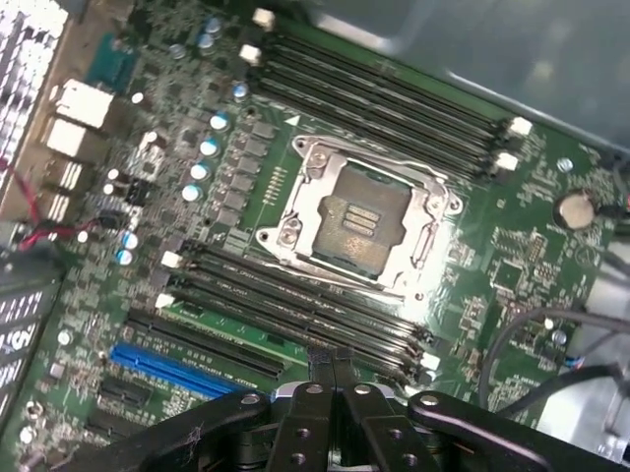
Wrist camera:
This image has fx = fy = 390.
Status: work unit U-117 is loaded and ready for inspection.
Input: how far away is pixel column 221, row 339 from the camera in this shot
A rough figure will do. Tell me briefly.
Output: Roughly 9 in from the viewpoint.
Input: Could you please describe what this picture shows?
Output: A green computer motherboard with a metal CPU socket, memory slots and a blue expansion slot sits inside a case, with a black gripper at the bottom of the view.
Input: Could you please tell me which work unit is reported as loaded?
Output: Work unit U-117.
Input: Is distance camera to the motherboard @ column 511, row 265 smaller than 5 in?
Output: Nope.
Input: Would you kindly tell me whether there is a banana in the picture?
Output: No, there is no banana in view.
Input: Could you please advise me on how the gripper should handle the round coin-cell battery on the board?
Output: Release it gently from its holder and grip it lightly by the edges, without pressing on nearby parts.
